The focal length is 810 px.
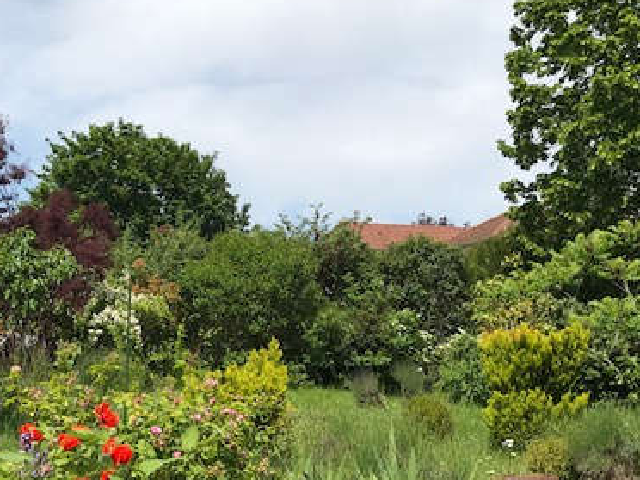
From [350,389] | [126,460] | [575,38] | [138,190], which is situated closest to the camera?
[126,460]

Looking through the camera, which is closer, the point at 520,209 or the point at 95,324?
the point at 95,324

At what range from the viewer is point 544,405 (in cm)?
896

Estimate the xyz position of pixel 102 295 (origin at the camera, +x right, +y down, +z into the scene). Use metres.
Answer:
(-3.67, 0.92, 13.45)

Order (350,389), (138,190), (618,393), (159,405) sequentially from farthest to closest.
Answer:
(138,190) > (350,389) > (618,393) > (159,405)

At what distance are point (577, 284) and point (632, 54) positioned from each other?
6.34 meters

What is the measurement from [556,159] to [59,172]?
79.8 feet

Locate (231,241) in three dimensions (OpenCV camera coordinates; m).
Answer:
(-1.83, 0.04, 16.77)

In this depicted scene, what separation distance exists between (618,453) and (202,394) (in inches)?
163

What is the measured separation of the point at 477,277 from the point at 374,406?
311 inches

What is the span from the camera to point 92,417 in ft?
16.0

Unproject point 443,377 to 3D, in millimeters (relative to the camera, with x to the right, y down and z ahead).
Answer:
(2036, 2307, 13766)

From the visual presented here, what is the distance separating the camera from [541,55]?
1910 centimetres

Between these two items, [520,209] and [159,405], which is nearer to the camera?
[159,405]

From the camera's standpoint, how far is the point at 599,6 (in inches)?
721

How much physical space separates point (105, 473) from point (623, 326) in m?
9.80

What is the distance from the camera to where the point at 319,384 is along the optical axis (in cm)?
1646

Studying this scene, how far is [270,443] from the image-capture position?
581 cm

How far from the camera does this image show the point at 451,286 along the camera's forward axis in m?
18.5

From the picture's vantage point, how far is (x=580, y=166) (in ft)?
59.2

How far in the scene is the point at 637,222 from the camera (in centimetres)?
1600

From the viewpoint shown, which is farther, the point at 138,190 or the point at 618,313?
the point at 138,190

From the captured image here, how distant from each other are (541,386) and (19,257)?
6513 mm
